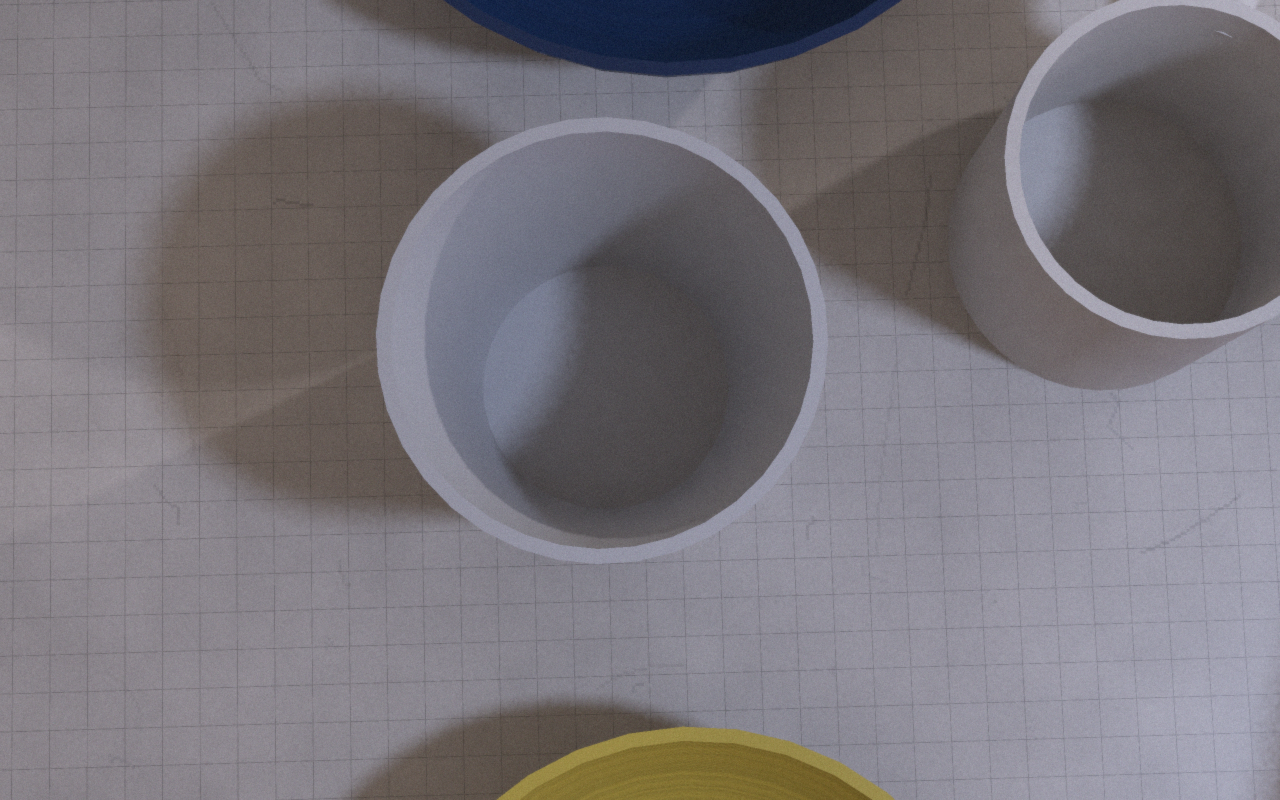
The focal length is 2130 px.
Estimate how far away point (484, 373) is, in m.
0.503
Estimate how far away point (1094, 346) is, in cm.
45.6
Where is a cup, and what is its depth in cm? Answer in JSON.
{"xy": [602, 340], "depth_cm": 50.4}
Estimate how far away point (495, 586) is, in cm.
50.1
